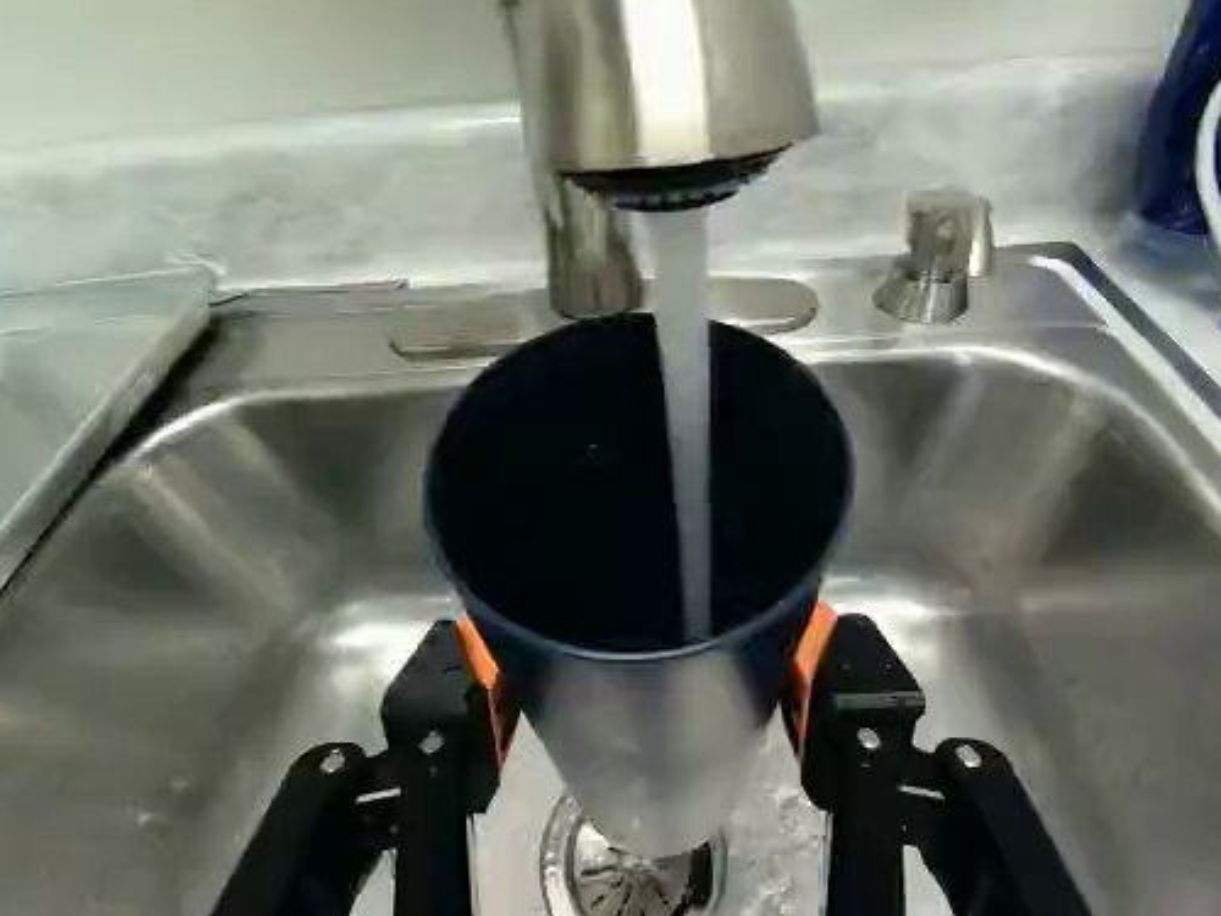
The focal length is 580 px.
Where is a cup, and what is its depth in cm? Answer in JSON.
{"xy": [550, 465], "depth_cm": 15.5}
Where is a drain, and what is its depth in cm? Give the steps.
Position in the image: (631, 914)
Edge pixels: (541, 872), (712, 915)
Apparent span = sqrt((712 - 541)**2 + (915 - 872)**2) = 176 px
Real span ~ 10.7 cm
Depth = focal length * real span / apparent span = 580 * 10.7 / 176 = 35.3 cm
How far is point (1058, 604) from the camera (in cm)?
33.3
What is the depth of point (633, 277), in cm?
32.7
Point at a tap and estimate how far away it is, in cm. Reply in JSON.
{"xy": [663, 79], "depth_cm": 9.2}
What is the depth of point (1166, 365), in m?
0.30
